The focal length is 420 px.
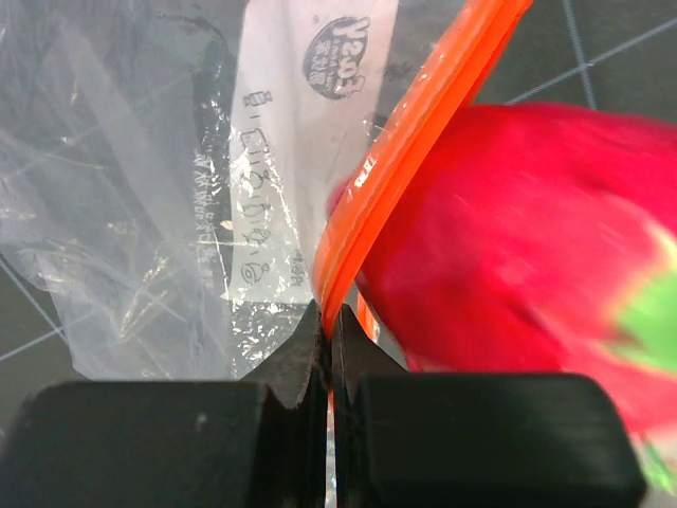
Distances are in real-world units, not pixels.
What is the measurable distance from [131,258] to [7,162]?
10.0 centimetres

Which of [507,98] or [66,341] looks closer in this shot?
[507,98]

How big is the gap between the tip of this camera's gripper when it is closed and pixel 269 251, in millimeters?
147

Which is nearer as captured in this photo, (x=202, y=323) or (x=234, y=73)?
(x=234, y=73)

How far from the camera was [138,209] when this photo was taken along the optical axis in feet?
0.981

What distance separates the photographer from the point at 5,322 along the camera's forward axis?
31.4 centimetres

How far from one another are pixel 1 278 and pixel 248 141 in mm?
211

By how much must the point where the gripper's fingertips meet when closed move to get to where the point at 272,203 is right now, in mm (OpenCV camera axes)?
(-42, -54, 133)

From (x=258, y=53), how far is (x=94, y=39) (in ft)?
0.346

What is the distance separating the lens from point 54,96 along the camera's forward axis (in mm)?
271

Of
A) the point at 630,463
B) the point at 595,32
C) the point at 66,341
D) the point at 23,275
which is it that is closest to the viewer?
the point at 630,463

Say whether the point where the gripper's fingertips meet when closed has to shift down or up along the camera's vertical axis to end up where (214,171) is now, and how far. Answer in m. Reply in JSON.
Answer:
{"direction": "up", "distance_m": 0.076}

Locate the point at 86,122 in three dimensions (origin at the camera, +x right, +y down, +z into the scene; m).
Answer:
(-0.173, -0.091, 0.281)

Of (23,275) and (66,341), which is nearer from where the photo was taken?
(23,275)

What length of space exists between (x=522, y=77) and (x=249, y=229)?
0.207 meters

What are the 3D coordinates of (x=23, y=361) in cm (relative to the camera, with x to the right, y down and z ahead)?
(-25.1, 8.4, 32.6)

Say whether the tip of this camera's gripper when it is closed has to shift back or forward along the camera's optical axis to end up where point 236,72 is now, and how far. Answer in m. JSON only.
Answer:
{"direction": "forward", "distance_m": 0.120}

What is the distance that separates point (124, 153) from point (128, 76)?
0.168 feet

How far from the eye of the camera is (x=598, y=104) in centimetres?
27.6

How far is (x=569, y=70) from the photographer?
268 mm

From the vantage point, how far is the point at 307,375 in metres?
0.081

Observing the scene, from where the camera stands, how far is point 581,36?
26.1 cm

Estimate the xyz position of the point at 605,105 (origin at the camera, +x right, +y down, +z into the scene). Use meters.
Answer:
(0.179, -0.102, 0.277)

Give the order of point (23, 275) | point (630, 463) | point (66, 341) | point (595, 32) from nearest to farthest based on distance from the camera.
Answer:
point (630, 463)
point (595, 32)
point (23, 275)
point (66, 341)

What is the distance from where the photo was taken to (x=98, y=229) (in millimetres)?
299

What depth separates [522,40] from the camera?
0.855ft

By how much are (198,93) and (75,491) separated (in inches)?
11.30
